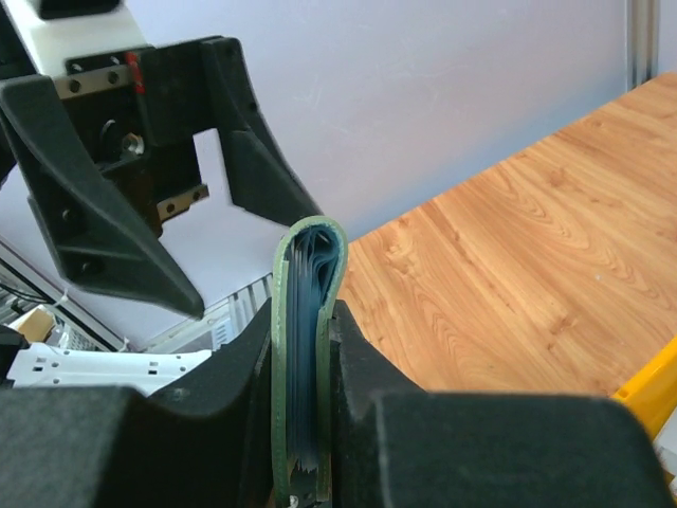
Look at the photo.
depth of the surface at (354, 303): 66.8 cm
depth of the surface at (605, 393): 45.6 cm
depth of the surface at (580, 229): 60.4 cm
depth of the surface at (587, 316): 51.8 cm
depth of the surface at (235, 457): 6.1 cm
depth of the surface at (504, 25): 67.3 cm
